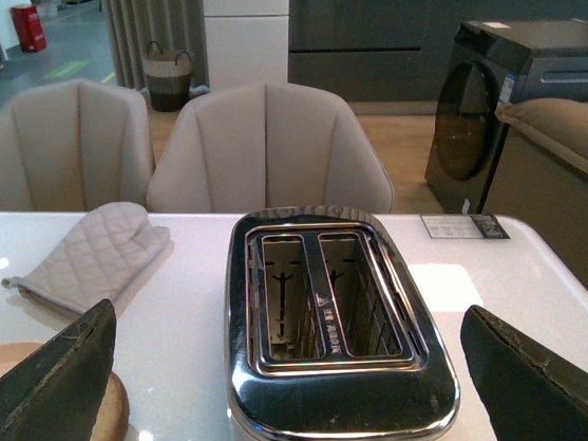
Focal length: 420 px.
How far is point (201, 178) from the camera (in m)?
0.90
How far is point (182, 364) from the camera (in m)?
0.51
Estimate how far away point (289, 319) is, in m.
0.45
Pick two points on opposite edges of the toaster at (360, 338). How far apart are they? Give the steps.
True size ~ 15.3 cm
Edges: (224, 338), (441, 338)
Size in the image = 441 - 224 = 217 px
